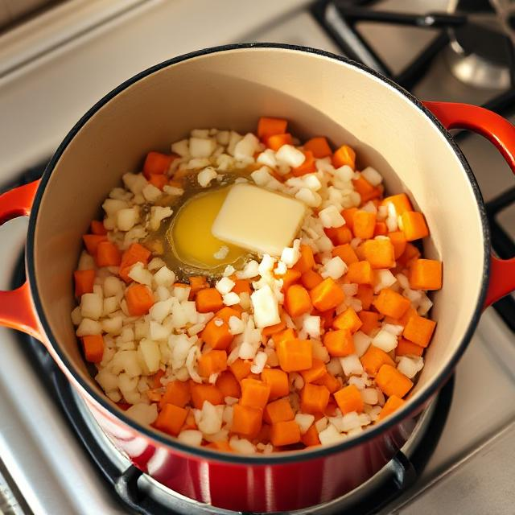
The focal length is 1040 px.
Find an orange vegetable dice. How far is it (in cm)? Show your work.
Position in the image: (393, 381)
Edge pixels: (378, 372), (407, 392)
Apparent size = sqrt((407 - 378)**2 + (392 - 372)**2) = 35 px
Real size ~ 1.9 cm
Distance = focal length * real size / apparent size = 1040 * 1.9 / 35 = 56.5 cm
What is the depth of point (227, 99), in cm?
60.3
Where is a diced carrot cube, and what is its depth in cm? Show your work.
Position in the image: (391, 303)
Edge pixels: (376, 298), (407, 309)
Apparent size = sqrt((407 - 376)**2 + (309 - 298)**2) = 33 px
Real size ~ 1.8 cm
Distance = focal length * real size / apparent size = 1040 * 1.8 / 33 = 56.7 cm
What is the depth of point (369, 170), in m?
0.614
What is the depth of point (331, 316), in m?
0.569
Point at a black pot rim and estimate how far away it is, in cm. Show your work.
Position in the image: (280, 455)
Edge pixels: (42, 181), (454, 368)
Apparent size = sqrt((454 - 42)**2 + (368 - 181)**2) = 452 px
Real size ~ 20.3 cm
Distance = focal length * real size / apparent size = 1040 * 20.3 / 452 = 46.7 cm
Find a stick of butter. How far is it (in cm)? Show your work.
Position in the image: (258, 219)
Edge pixels: (216, 216), (301, 222)
Apparent size = sqrt((301 - 216)**2 + (222 - 216)**2) = 85 px
Real size ~ 4.7 cm
Distance = focal length * real size / apparent size = 1040 * 4.7 / 85 = 57.5 cm
